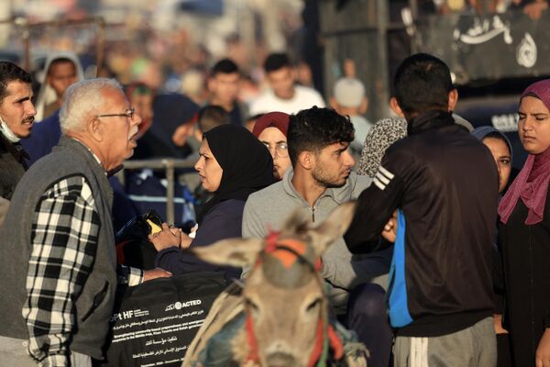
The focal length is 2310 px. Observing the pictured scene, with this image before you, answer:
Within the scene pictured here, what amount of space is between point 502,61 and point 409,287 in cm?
1299

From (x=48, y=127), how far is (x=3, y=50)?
36.5 m

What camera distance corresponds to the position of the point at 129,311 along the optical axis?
492 inches

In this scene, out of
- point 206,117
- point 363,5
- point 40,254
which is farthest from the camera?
point 363,5

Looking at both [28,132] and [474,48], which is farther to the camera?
[474,48]

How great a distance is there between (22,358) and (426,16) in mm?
13662

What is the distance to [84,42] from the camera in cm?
5816

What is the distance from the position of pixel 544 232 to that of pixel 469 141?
1.52m

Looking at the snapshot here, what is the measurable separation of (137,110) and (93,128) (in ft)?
40.7

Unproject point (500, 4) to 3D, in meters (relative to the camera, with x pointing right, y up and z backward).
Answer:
(2.38, 1.90, -24.50)

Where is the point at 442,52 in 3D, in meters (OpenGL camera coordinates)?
(1.73, 1.35, -23.95)

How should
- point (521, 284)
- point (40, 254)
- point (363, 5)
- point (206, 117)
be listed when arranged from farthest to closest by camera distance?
point (363, 5), point (206, 117), point (521, 284), point (40, 254)

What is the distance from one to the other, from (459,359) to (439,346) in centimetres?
12

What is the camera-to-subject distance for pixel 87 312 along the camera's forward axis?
11.3 meters

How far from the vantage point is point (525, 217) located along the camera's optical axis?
13078mm

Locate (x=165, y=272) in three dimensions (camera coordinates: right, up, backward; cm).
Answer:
(-63, -52, -1340)

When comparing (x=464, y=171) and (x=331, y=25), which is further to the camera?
(x=331, y=25)

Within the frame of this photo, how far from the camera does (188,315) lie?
12.7m

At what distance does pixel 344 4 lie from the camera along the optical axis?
2828cm

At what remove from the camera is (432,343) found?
11.4 metres

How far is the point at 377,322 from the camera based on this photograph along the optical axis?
41.0ft

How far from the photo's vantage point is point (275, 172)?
17.0m

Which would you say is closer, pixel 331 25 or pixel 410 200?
pixel 410 200
